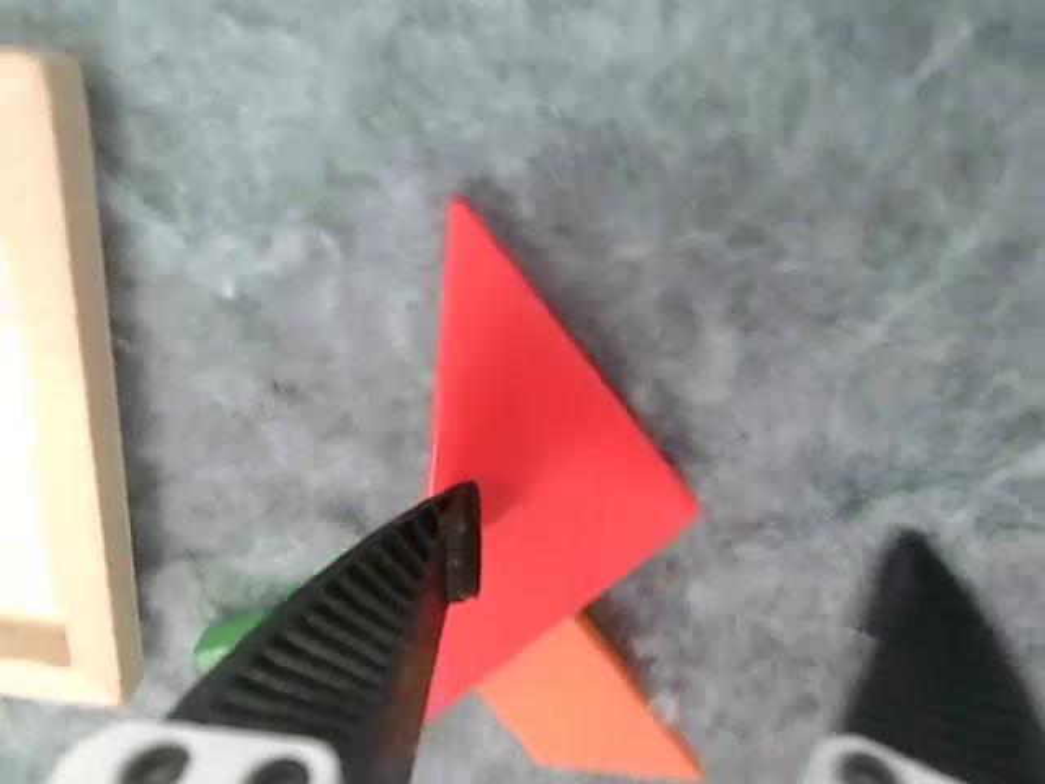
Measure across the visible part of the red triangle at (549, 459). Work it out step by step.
True size ~ 3.9 cm
Opposite edges: (433, 458), (662, 460)
Apparent size = sqrt((662 - 433)**2 + (460 - 458)**2) = 229 px
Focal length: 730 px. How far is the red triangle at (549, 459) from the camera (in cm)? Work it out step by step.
Distance = focal length * true size / apparent size = 730 * 3.9 / 229 = 12.4 cm
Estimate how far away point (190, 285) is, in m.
0.12
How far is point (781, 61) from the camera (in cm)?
10.3
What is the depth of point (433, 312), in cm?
12.0
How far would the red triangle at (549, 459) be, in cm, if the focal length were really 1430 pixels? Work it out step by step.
Distance = focal length * true size / apparent size = 1430 * 3.9 / 229 = 24.4 cm
